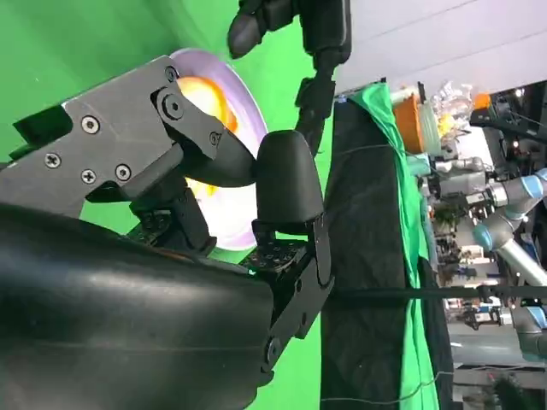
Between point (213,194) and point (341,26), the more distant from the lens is point (213,194).
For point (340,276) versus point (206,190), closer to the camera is point (206,190).
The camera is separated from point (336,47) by 10.6 inches.
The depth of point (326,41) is 10.6 inches.
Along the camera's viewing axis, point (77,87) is 8.7 inches out.
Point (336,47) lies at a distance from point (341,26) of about 0.6 inches.
